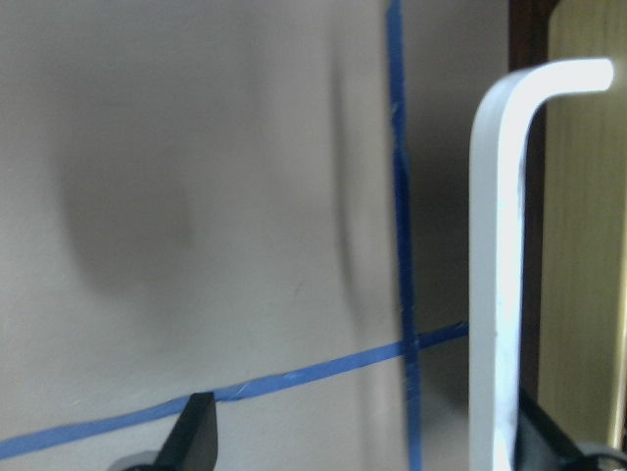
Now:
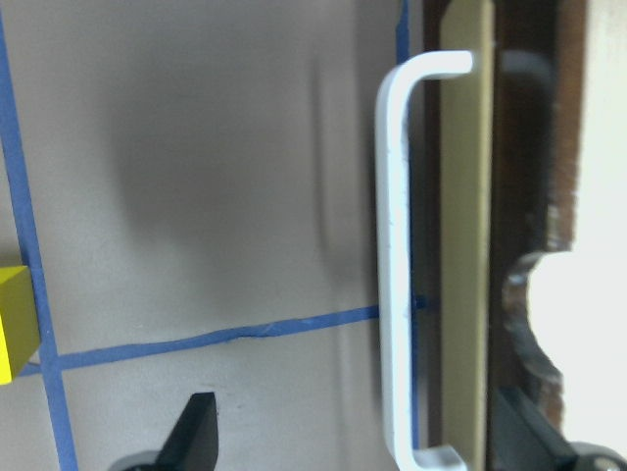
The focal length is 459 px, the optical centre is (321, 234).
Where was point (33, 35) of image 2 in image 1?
out of view
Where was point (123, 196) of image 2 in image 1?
[42, 241]
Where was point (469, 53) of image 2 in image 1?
moved
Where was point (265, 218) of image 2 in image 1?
[232, 256]
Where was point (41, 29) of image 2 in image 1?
out of view
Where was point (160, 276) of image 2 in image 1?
[98, 338]
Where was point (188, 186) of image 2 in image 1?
[130, 223]
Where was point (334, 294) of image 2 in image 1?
[322, 341]
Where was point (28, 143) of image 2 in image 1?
out of view
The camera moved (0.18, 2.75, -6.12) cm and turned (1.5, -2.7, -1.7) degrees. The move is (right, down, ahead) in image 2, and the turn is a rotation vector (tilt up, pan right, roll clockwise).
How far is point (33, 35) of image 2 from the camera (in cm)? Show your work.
Same point in image 1: out of view, so can't triangulate
Depth by eye ≈ 23.9 cm
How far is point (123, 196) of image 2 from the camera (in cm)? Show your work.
Same point in image 1: (42, 241)
Lens distortion: small
Without the rotation = (42, 241) rotated by (-1.5, 2.7, 1.7) degrees = (70, 245)
Disparity in x = 70 − 123 = -53 px
Pixels from centre = 70 − 321 = -251 px
Depth = (focal length × move right − pixels from centre × move ahead) ÷ disparity = (459 × 0.18 − (-251) × (-6.12)) ÷ (-53) = (82.62 − 1536.12) ÷ (-53) = -1453.5 ÷ (-53) = 27.4 cm
